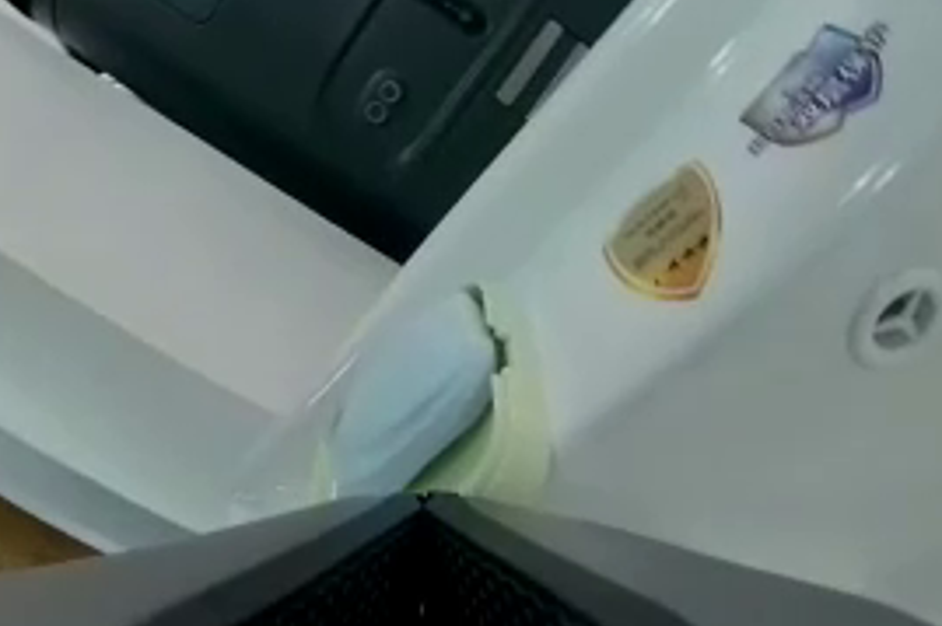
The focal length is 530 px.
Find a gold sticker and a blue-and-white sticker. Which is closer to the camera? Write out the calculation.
Gold sticker: at (660, 250), depth ≈ 13.9 cm
Blue-and-white sticker: at (831, 82), depth ≈ 11.0 cm
Depths: 11.0 < 13.9
Closer to the camera: blue-and-white sticker
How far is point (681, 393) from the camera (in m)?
0.119
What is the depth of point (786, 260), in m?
0.104
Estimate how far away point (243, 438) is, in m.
0.331
